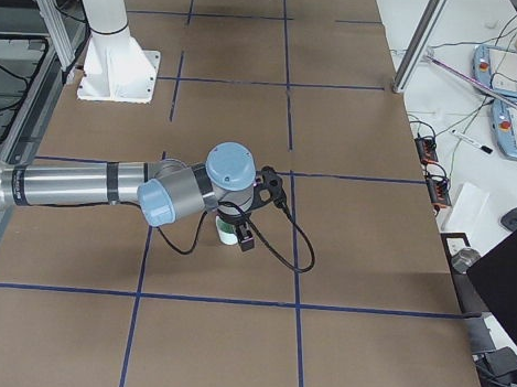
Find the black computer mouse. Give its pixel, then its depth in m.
(516, 216), 1.237 m
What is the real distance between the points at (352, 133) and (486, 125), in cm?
56.8
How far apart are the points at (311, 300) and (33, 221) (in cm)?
78.2
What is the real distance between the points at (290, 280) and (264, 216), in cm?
19.6
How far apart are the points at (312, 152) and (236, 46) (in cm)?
57.3
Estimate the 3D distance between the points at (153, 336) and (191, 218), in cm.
32.9
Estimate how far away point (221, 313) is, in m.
0.998
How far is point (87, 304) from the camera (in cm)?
100.7
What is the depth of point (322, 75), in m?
1.498
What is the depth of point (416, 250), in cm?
109.3
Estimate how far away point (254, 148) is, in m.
1.297
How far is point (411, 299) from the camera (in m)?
1.016
